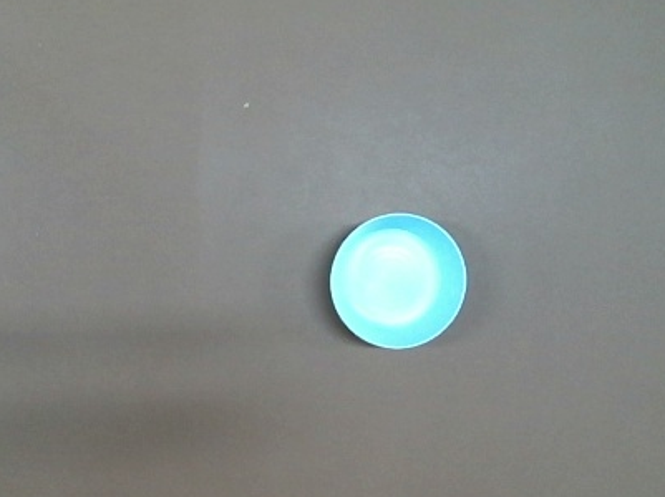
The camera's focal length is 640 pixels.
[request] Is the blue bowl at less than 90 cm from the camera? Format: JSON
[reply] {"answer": true}
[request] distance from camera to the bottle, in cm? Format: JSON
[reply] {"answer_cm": null}
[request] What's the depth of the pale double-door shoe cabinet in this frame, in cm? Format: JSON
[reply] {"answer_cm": null}
